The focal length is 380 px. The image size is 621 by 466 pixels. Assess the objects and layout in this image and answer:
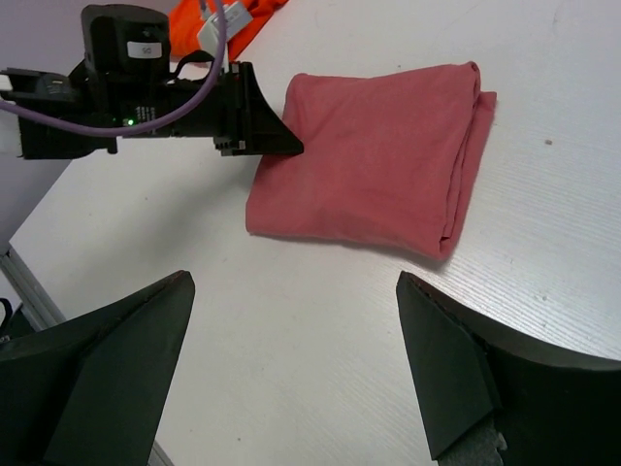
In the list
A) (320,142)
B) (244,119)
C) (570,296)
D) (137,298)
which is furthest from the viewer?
(320,142)

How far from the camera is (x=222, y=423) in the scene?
0.390 m

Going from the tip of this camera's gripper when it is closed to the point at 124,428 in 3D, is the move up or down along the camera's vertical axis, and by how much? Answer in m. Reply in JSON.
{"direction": "down", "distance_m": 0.032}

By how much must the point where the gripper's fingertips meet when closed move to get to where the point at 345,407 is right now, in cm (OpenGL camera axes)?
(3.9, -13.8, -19.9)

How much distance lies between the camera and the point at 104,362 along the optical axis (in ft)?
0.281

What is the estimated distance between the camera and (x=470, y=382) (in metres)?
0.084

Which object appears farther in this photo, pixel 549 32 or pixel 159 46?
pixel 549 32

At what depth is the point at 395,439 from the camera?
32.2cm

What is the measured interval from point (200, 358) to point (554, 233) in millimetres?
382

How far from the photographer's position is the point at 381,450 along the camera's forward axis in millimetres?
323

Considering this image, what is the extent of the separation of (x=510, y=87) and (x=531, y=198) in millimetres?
137

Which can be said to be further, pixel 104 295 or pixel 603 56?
pixel 104 295

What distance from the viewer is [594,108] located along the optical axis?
1.197 feet

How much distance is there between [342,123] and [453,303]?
0.391 m

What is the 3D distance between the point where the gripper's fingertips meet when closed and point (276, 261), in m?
0.293

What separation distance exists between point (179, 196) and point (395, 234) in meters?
0.336

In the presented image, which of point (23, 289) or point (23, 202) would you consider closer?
point (23, 289)

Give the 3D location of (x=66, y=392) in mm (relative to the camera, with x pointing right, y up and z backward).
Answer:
(-47, -30, -73)

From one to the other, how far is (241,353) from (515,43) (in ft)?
1.529

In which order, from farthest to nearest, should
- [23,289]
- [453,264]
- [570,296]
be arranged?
[23,289]
[453,264]
[570,296]

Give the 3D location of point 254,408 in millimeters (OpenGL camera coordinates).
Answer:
(-57, -171, -382)

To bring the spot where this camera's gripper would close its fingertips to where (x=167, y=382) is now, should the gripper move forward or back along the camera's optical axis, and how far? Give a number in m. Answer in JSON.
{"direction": "back", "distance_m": 0.025}

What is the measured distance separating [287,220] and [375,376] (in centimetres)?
19.0

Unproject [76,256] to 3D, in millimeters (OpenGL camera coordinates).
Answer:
(-370, -28, -594)

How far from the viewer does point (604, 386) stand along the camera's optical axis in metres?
0.046

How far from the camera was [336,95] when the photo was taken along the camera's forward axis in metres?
0.490

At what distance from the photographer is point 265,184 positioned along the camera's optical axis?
47.0 centimetres
